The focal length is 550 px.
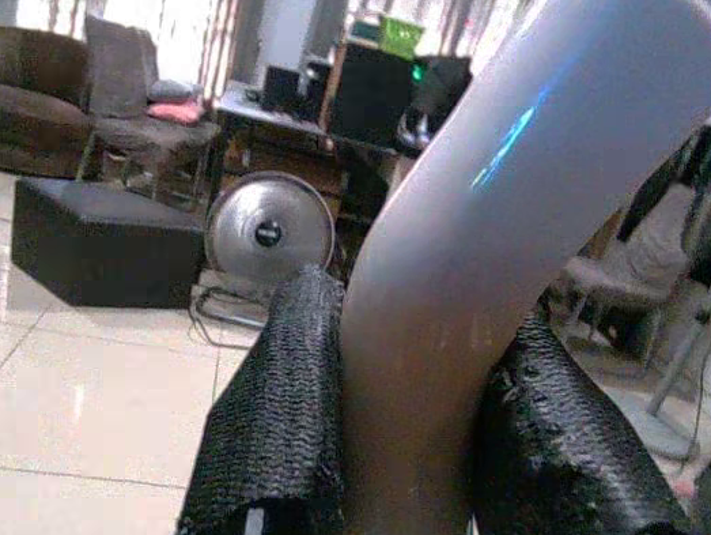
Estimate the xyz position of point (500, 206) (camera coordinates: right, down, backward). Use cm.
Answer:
(1.7, -0.7, -6.3)

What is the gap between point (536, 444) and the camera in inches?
2.33

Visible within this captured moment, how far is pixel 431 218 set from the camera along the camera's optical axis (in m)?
0.07

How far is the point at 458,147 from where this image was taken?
65 mm

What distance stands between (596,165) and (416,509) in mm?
49

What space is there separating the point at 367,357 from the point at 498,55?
42 millimetres

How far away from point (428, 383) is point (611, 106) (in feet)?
0.12

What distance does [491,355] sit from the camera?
6.7 cm

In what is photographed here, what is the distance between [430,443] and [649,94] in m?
0.05

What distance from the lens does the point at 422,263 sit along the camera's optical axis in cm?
6.6

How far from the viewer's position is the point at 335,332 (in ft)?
0.26

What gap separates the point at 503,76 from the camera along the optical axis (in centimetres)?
6.5

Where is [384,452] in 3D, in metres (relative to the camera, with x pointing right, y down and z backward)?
(0.004, 0.024, -0.071)

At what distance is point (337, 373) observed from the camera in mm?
73

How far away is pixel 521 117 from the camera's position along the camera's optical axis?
2.43 inches

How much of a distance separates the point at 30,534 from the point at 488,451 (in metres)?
1.12

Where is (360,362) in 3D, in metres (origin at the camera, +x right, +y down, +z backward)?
(0.001, 0.012, -0.072)

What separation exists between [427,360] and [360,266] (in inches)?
0.66
